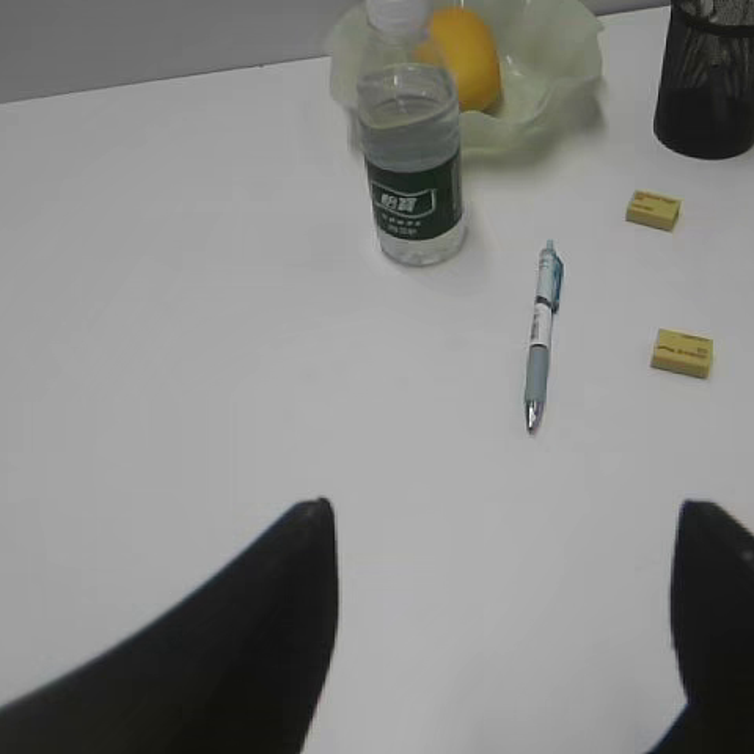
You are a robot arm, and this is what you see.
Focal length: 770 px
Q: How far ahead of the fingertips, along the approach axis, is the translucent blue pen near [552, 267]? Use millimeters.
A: 376 millimeters
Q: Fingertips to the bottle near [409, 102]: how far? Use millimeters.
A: 344 millimeters
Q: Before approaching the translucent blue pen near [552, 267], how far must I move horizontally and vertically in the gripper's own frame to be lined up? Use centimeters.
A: 3.8 centimeters to the right / 5.2 centimeters down
